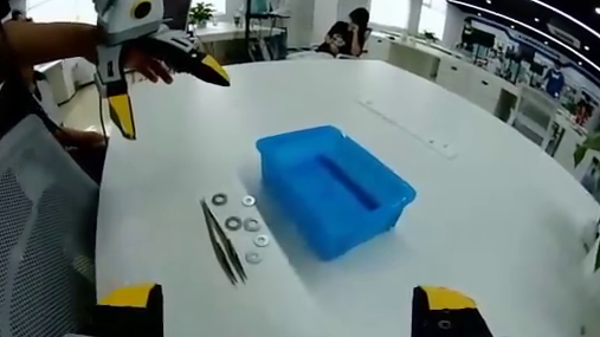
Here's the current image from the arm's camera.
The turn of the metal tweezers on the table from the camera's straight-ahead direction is 35 deg.
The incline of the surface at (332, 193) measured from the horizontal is 0 deg.
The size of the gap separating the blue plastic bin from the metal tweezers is 6.7 cm.
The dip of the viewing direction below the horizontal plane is 36 deg.
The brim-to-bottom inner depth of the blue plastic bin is 5.0 cm.
